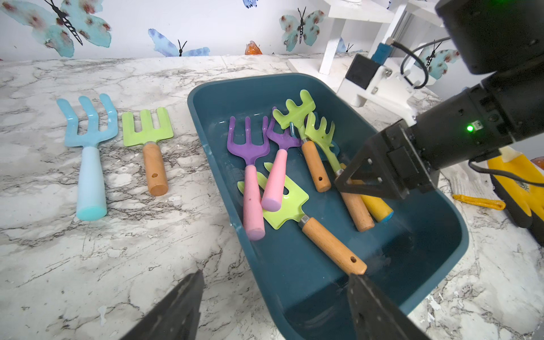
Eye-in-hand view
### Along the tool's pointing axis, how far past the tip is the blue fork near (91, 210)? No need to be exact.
4 in

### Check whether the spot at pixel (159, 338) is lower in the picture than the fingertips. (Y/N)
Y

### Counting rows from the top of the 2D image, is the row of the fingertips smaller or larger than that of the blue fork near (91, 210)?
Larger

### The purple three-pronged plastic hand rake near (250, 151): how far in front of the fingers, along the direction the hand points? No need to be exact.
9 in

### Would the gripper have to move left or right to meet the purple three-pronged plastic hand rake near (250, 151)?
Left

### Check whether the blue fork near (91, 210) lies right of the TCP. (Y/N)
N

